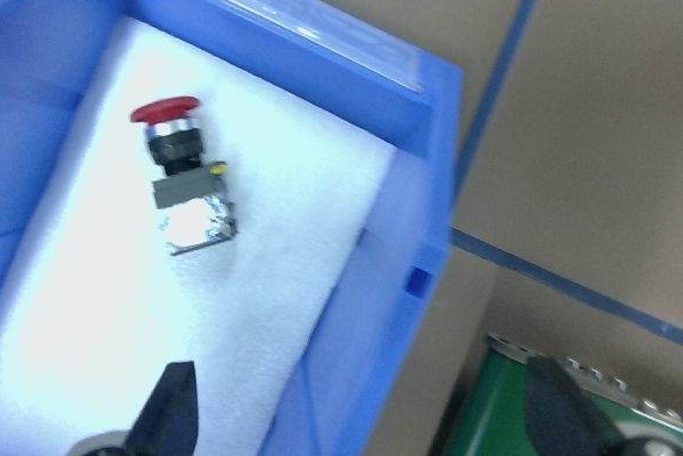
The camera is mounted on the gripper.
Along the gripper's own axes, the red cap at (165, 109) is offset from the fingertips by 8.8 cm to the left, 7.9 cm up and 11.9 cm forward.
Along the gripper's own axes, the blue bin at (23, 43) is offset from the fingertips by 13.6 cm to the left, 10.6 cm up and 7.9 cm forward.
